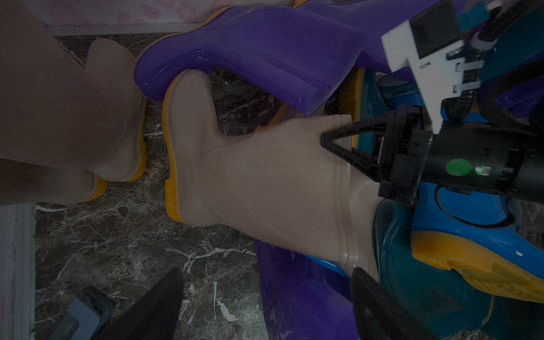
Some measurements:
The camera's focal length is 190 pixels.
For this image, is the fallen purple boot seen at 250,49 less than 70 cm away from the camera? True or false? True.
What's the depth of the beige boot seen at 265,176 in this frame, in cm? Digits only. 25.4
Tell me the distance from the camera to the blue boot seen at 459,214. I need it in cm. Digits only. 24.4
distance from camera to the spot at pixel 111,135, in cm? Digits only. 25.9
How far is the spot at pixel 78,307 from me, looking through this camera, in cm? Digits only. 27.1
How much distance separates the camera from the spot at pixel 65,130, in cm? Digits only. 18.7
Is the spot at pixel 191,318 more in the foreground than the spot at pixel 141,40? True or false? True.
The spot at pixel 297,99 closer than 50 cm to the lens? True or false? True.
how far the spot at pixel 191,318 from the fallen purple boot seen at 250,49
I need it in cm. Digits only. 42.6
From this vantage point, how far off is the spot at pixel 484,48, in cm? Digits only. 13.0
